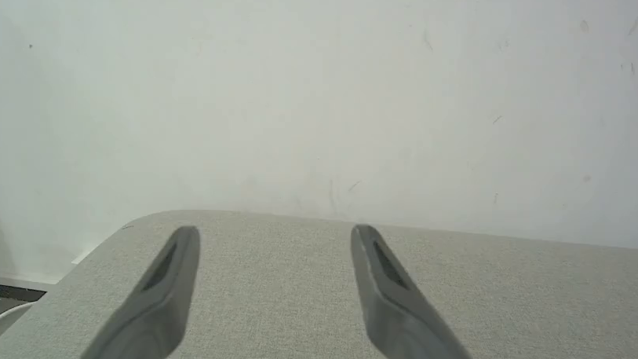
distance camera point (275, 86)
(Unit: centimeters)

It's about 59.2 centimeters away.

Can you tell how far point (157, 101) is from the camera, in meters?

About 0.620 meters from the camera.

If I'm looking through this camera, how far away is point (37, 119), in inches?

Looks like 25.8 inches.

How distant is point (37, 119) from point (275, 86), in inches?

approx 17.7 inches

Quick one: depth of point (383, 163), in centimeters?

Point (383, 163) sits about 62.7 centimeters away.

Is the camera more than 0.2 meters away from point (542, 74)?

Yes.

